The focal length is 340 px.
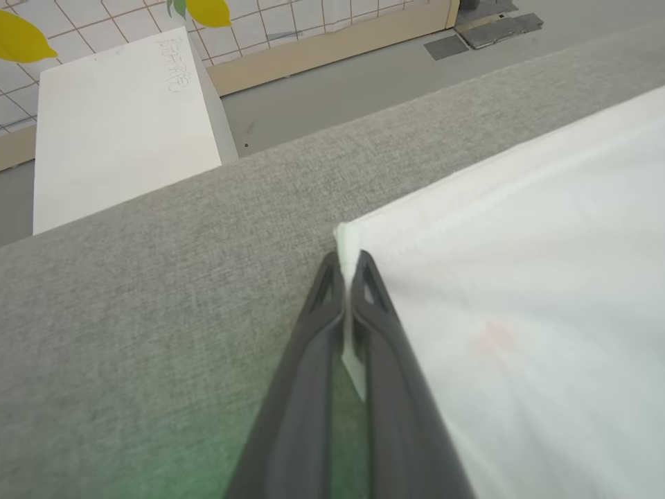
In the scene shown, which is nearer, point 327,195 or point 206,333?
point 206,333

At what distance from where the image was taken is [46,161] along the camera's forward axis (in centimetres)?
40.6

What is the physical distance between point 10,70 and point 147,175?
0.30m

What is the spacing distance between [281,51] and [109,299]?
0.58 metres

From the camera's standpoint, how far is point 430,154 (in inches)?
4.87

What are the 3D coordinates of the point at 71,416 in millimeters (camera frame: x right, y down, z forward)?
(-71, 45, 91)

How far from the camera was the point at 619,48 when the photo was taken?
0.14 metres

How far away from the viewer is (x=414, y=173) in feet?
0.40

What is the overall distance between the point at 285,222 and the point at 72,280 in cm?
7.4

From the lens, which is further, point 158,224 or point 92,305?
point 158,224

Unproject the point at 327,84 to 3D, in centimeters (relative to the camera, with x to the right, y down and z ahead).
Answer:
(-1.0, -30.6, 61.5)

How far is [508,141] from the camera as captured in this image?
0.395ft

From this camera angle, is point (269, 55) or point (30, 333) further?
point (269, 55)

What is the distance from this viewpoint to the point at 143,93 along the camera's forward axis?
17.12 inches

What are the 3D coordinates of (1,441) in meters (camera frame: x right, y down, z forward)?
(-0.091, 0.053, 0.090)

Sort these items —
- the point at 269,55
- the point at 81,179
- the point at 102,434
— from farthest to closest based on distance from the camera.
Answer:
the point at 269,55 → the point at 81,179 → the point at 102,434

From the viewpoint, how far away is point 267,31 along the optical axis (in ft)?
1.73

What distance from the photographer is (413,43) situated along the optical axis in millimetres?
638

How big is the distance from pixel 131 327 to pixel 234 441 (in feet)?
0.15

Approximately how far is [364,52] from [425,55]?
0.386 feet

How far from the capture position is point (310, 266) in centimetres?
10.5

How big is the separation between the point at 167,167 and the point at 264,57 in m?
0.30

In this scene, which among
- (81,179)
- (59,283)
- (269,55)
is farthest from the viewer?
(269,55)
